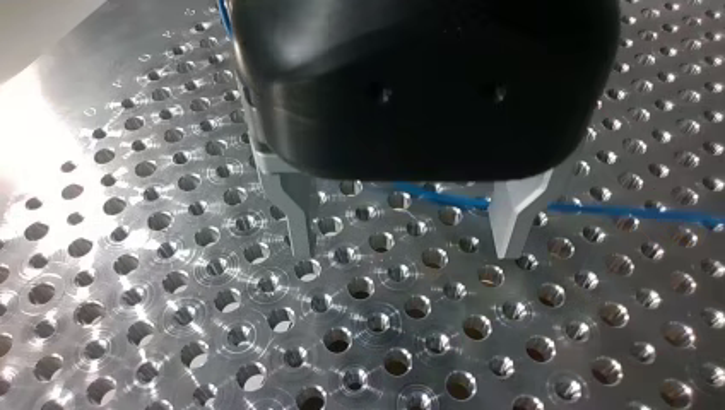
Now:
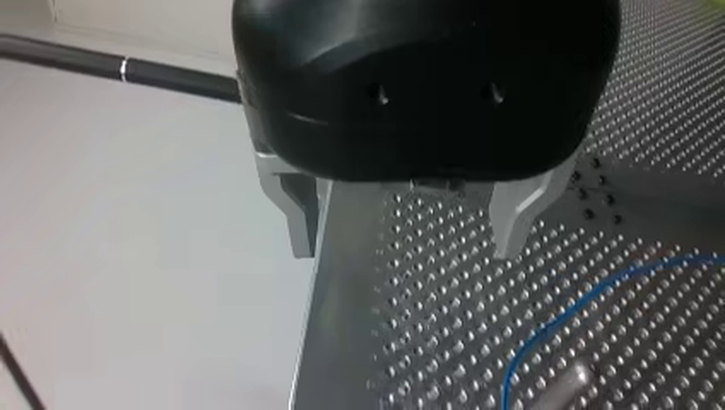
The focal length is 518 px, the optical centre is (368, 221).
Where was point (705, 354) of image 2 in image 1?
out of view
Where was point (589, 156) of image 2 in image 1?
out of view
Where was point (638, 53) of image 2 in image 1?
out of view
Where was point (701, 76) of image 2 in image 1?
out of view
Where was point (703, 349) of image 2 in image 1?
out of view
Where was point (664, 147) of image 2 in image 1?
out of view
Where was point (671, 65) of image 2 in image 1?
out of view
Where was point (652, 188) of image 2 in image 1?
out of view
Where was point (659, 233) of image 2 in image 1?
out of view
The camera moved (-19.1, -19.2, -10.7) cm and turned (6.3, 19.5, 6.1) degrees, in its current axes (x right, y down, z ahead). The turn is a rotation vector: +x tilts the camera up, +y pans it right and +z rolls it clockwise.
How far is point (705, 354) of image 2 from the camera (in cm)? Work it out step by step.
In image 1: out of view, so can't triangulate
Estimated depth ≈ 42.8 cm
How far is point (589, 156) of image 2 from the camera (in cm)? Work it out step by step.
In image 1: out of view, so can't triangulate
Estimated depth ≈ 59.3 cm
